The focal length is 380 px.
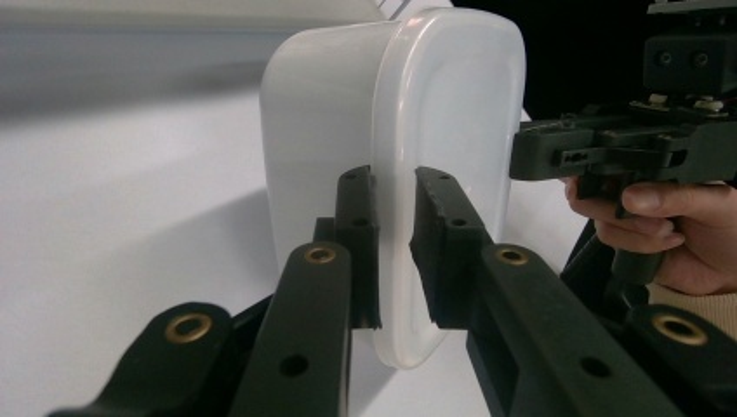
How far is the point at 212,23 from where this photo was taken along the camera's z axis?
0.726 ft

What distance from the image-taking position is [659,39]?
0.208 meters

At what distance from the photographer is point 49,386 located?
0.400 ft

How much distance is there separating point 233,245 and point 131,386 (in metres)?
0.140

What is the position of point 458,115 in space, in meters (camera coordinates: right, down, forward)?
(0.040, -0.040, 0.164)

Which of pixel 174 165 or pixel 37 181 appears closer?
pixel 37 181

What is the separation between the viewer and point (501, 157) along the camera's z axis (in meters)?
0.193

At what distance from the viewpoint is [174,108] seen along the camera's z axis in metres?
0.197

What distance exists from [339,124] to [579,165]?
0.128 meters

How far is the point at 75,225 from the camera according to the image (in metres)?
0.146

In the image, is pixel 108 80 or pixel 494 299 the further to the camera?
pixel 108 80

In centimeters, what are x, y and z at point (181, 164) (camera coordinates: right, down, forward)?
(-9.2, -2.2, 18.6)

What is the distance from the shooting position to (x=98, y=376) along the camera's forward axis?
13.0 cm

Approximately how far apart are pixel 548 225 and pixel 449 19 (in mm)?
346

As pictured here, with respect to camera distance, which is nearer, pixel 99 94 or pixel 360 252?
pixel 360 252

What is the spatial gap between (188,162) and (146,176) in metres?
0.022

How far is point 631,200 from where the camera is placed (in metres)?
0.195
